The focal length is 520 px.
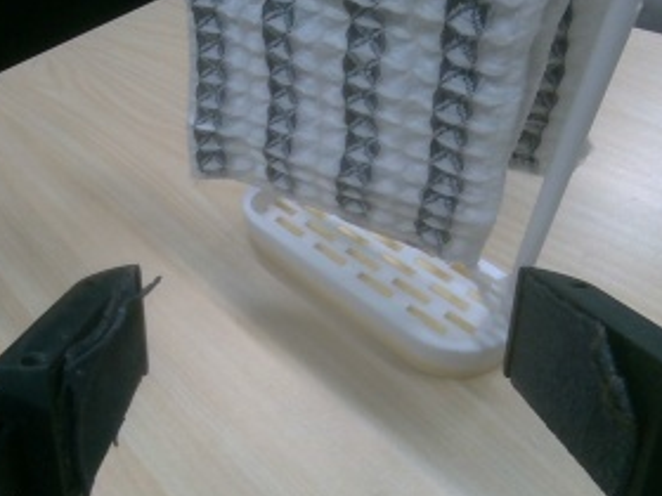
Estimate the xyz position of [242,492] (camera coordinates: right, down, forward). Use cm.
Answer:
(-3.7, 10.3, 21.1)

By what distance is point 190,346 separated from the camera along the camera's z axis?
0.848ft

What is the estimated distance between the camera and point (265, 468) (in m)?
0.22

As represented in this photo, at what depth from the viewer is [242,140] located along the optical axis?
8.77 inches

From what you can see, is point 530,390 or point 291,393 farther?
point 291,393

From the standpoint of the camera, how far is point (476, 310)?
0.831 ft

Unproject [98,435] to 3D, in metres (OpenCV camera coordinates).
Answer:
(-0.033, 0.027, 0.069)

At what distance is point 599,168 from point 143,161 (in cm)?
30.2

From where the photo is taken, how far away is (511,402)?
235 mm

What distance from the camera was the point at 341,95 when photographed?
191 millimetres

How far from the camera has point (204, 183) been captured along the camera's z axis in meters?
0.34

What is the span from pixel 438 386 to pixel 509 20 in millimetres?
159

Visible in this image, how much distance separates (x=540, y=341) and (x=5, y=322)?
0.933ft

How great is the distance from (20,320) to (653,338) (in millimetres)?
297

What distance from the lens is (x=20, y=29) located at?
791 millimetres

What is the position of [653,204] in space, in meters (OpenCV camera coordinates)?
(0.183, -0.025, 0.313)

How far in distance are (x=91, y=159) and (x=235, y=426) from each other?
24.3 centimetres

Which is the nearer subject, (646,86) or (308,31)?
(308,31)

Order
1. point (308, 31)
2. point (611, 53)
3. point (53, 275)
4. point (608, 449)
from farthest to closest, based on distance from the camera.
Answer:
point (53, 275), point (308, 31), point (611, 53), point (608, 449)

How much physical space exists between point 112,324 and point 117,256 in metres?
0.25

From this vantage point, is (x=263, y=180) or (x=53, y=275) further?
(x=53, y=275)

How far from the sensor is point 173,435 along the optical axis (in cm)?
22.7

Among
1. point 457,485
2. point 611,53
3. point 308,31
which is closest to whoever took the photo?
point 611,53
